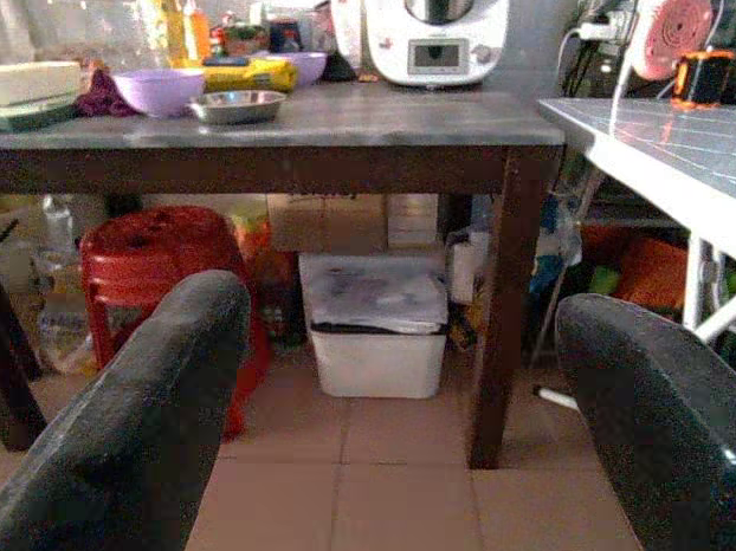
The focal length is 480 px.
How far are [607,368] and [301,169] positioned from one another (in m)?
0.630

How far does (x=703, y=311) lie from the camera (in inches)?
30.44

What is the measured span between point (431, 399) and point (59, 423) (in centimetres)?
117.6

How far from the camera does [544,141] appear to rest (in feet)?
2.079

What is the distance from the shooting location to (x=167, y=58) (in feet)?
3.876

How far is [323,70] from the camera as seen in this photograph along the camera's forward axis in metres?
1.133

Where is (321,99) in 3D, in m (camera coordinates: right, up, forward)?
(-0.087, 0.330, 0.895)

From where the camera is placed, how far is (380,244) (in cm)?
124.6

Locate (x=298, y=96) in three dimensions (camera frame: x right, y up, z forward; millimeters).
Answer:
(-134, 349, 929)

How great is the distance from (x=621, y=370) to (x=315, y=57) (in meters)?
1.123

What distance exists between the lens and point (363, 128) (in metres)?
0.667

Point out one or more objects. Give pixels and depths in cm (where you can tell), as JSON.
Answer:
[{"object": "yellow packet", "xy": [245, 73], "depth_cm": 93.1}, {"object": "white kitchen appliance", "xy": [437, 36], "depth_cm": 96.5}, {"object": "purple bowl", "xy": [157, 90], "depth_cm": 73.5}, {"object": "white lidded bin", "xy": [378, 328], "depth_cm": 105.7}, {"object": "shallow steel dish", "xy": [237, 105]}]

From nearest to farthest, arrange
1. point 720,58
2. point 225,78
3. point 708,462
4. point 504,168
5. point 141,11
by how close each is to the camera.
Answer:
point 708,462 < point 504,168 < point 720,58 < point 225,78 < point 141,11

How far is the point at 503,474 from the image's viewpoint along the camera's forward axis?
99.1cm

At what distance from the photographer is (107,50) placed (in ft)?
3.912

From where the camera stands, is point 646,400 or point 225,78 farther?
point 225,78

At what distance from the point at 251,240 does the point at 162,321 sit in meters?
1.244
